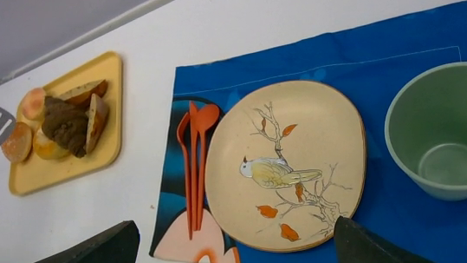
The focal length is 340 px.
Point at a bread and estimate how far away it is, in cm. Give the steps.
Pixel: (16, 147)
Opposite edges: (8, 159), (29, 127)
Size in pixels = √((29 − 8)² + (159 − 127)²) = 38 px
Actual size ≈ 7.5 cm
Depth = focal length × actual size / size in pixels = 340 × 7.5 / 38 = 67.1 cm
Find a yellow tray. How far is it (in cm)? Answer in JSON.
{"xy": [31, 175], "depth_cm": 66.3}
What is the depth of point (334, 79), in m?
0.400
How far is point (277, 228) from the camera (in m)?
0.384
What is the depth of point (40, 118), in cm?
66.1
